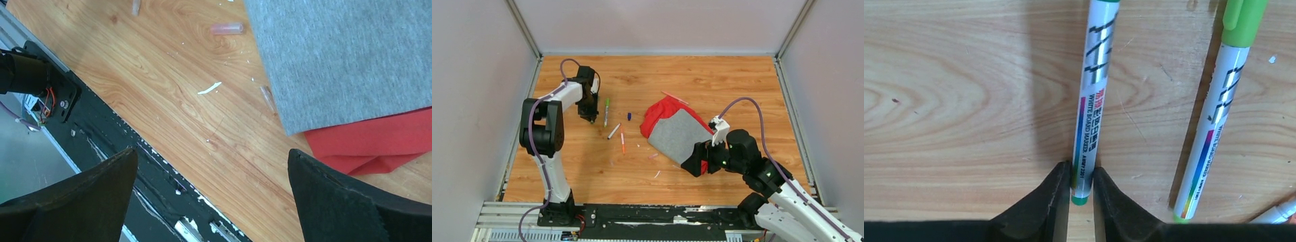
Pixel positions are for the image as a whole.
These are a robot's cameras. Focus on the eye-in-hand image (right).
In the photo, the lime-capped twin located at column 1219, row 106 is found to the right of the gripper.
